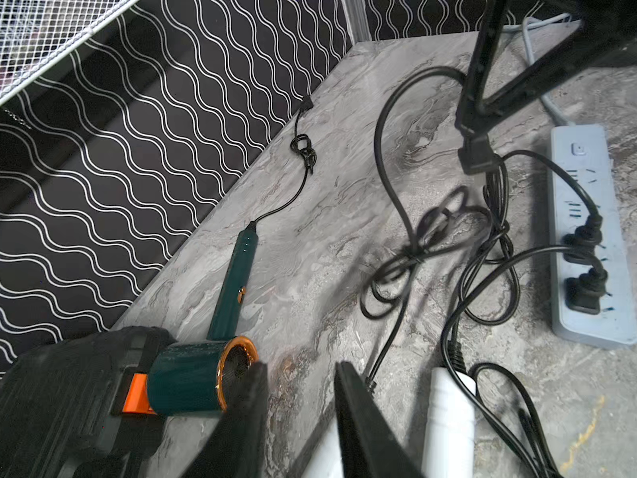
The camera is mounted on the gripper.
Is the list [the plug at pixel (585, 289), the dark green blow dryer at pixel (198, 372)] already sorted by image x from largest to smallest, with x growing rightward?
yes
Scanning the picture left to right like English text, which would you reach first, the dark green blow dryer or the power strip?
the dark green blow dryer
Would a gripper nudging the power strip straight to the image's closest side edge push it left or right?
right
